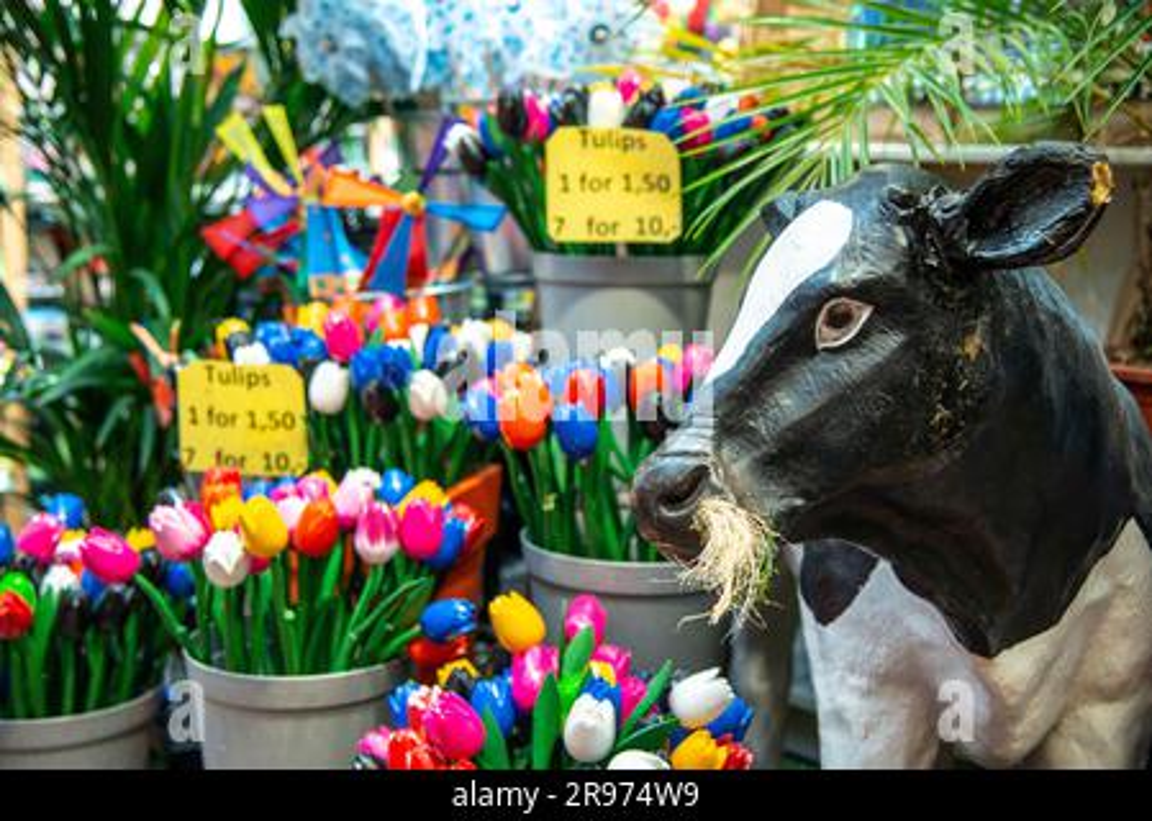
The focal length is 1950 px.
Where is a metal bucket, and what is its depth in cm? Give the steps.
Position in the image: (288, 717)
Opposite edges: (203, 724), (383, 709)
Apparent size = √((383 − 203)² + (724 − 709)²) = 181 px
Real size ≈ 21.1 cm
Depth = focal length × real size / apparent size = 1950 × 21.1 / 181 = 227.3 cm
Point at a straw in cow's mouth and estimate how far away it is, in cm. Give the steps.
Position in the image: (732, 558)
Opposite edges: (727, 499), (740, 622)
Apparent size = √((740 − 727)² + (622 − 499)²) = 124 px
Real size ≈ 11.4 cm
Depth = focal length × real size / apparent size = 1950 × 11.4 / 124 = 179.3 cm
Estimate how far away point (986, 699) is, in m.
2.090
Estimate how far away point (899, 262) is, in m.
1.807
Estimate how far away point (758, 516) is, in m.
1.819
